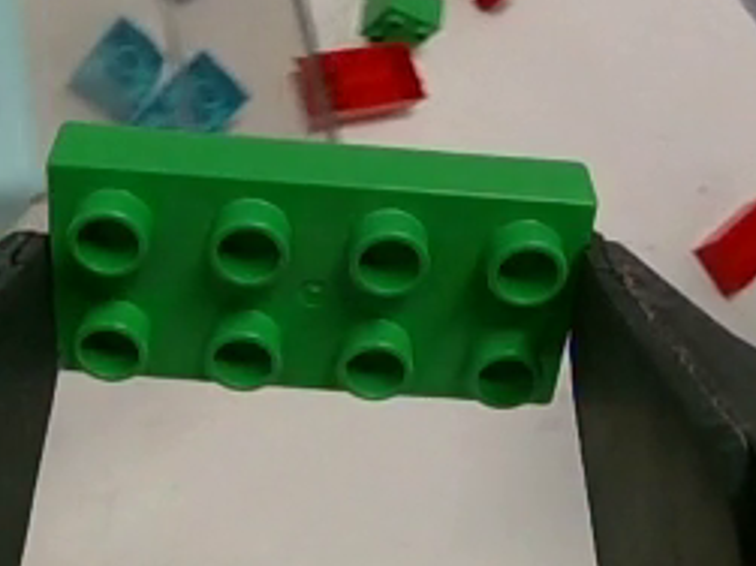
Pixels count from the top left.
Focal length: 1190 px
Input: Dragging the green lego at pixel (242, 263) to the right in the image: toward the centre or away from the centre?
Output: Toward the centre.
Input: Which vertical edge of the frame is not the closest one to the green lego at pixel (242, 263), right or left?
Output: Right.
